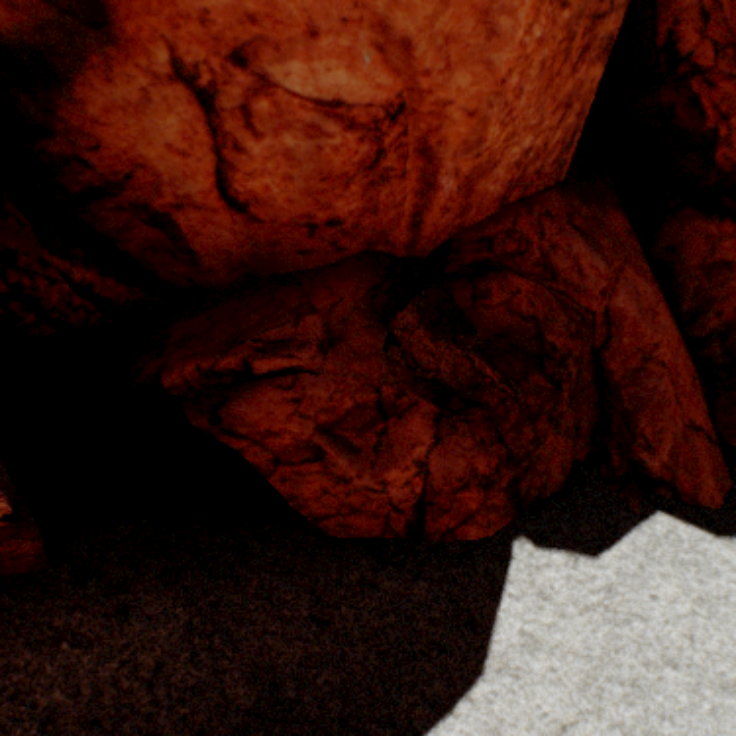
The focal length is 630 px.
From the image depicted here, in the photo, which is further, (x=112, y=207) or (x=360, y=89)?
(x=112, y=207)

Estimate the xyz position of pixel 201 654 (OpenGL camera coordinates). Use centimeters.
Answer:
(-222, -383, -809)

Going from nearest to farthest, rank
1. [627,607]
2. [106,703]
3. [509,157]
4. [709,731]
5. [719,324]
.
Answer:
[106,703] < [709,731] < [627,607] < [509,157] < [719,324]

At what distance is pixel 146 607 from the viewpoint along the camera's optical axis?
8353mm

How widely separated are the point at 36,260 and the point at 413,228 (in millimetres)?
7178

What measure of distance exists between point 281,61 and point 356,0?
165cm

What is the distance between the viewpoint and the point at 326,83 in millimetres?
12580

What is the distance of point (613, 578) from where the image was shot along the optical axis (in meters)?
10.3

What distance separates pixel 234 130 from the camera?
12764 mm

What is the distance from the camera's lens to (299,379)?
1065cm

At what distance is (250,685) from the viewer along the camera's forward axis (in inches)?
311

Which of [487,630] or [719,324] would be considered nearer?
[487,630]

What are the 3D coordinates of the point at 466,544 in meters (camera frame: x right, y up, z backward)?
(1.66, -2.98, -10.13)

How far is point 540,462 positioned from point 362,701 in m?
5.27

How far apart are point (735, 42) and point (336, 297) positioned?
12954 millimetres

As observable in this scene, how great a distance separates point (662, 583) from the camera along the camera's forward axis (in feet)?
34.5

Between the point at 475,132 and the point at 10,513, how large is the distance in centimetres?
1042

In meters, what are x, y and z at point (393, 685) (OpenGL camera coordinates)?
(0.35, -4.43, -8.16)

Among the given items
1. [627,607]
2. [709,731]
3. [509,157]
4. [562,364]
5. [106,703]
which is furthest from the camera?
[509,157]

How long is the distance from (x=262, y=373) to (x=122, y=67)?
20.7 ft

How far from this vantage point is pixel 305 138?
12816mm

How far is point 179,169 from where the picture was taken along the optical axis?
13.2m
